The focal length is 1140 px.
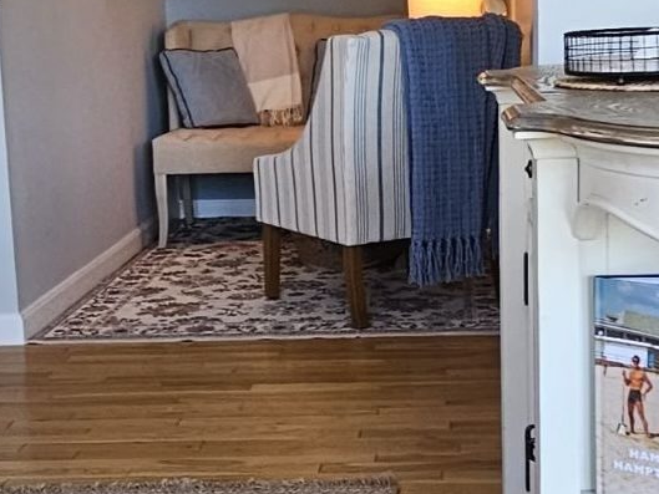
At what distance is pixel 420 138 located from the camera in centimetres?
336

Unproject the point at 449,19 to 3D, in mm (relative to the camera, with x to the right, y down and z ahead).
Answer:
(357, -684, 3372)

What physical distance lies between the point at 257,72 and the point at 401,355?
7.78ft

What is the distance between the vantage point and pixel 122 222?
4521mm

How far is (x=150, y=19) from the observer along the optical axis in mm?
5063

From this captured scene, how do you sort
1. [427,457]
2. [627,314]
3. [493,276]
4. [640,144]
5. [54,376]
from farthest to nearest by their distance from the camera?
[493,276], [54,376], [427,457], [627,314], [640,144]

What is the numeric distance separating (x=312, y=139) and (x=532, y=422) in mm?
1903

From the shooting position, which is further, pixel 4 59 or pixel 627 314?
pixel 4 59

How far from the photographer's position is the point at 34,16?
3627mm

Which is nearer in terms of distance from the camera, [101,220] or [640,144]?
[640,144]

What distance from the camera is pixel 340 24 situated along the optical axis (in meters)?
5.31

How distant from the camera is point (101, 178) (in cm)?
428

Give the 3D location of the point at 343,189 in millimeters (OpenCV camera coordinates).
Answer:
(42, -171, 3411)

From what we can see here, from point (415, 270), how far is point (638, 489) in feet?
7.12

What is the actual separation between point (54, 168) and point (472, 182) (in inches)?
53.6

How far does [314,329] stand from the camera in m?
3.47

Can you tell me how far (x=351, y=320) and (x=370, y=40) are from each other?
0.85 meters

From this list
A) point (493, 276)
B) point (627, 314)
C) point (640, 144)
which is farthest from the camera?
point (493, 276)

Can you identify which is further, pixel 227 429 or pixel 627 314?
pixel 227 429

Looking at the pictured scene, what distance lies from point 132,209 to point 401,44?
174 cm

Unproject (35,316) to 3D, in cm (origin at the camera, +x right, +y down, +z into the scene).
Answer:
(-89, 21, 360)

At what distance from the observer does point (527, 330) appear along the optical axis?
5.79 ft

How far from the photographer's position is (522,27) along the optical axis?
13.6 ft
